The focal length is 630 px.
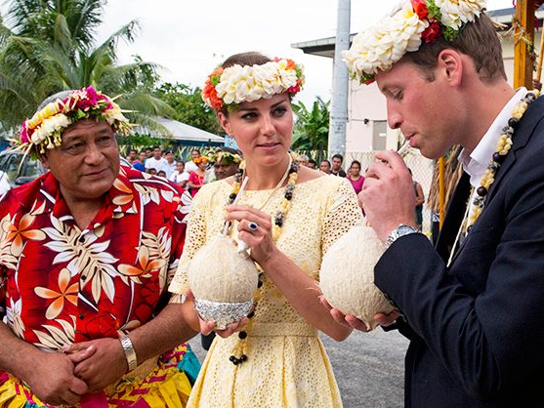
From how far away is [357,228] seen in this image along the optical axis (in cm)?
163

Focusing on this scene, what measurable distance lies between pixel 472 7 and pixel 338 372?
427 centimetres

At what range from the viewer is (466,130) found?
1512 millimetres

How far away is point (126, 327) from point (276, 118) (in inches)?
39.4

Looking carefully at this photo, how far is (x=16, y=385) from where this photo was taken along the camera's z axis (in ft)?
8.45

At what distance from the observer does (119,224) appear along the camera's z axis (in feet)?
8.33

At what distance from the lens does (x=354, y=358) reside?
568 centimetres

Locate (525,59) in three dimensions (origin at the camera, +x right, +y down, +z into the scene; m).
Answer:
(1.30, -0.74, 3.26)

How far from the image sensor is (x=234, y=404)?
85.2 inches

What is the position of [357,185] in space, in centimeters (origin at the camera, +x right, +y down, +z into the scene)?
(167, -35, 1229)

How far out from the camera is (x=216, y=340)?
2.37 metres

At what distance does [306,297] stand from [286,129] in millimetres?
670

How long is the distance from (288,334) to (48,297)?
0.94m

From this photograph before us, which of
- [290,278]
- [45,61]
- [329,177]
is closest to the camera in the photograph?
[290,278]

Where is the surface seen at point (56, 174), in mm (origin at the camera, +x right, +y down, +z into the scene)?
(-853, -118, 2517)

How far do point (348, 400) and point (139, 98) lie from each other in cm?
1894

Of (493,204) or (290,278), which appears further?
(290,278)

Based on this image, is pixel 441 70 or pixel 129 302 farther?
pixel 129 302

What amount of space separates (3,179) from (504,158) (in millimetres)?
11396

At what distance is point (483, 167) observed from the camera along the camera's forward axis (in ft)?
5.07

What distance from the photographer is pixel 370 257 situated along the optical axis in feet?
5.06

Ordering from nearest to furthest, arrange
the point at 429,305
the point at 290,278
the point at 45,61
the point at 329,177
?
the point at 429,305, the point at 290,278, the point at 329,177, the point at 45,61

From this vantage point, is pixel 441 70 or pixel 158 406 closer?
pixel 441 70
